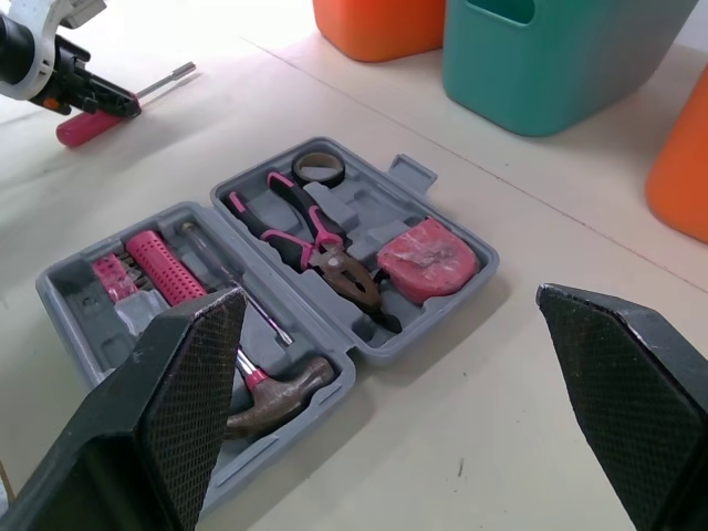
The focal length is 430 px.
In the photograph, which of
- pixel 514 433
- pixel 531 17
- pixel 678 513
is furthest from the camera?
pixel 531 17

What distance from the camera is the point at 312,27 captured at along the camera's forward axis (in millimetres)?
599

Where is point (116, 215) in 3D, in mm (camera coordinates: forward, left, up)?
(355, 194, 44)

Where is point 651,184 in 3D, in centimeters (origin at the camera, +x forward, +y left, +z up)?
(34.1, -23.9, 6.7)

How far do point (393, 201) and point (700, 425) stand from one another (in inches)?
11.41

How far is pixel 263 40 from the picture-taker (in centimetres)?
57.0

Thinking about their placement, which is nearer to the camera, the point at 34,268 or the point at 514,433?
the point at 514,433

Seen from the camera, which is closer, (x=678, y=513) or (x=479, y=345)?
(x=678, y=513)

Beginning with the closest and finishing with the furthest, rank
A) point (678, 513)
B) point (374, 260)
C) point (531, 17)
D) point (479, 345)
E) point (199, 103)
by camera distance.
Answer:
1. point (678, 513)
2. point (479, 345)
3. point (374, 260)
4. point (531, 17)
5. point (199, 103)

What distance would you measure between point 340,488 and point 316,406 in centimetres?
4.2

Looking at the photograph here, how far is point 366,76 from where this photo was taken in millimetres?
499

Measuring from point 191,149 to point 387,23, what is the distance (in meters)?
0.258

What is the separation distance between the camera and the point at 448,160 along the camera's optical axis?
0.392 metres

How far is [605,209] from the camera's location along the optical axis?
13.78 inches

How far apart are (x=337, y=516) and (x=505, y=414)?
0.342ft

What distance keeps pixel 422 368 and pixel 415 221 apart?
117mm

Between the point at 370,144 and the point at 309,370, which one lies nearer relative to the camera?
the point at 309,370

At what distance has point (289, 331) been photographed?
0.261 meters

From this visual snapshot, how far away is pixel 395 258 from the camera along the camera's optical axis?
288mm

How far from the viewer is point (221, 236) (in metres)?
0.305

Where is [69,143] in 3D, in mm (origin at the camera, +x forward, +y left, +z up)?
(414, 273, 121)

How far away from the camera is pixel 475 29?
38.8cm

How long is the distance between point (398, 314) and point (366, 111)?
0.265 meters
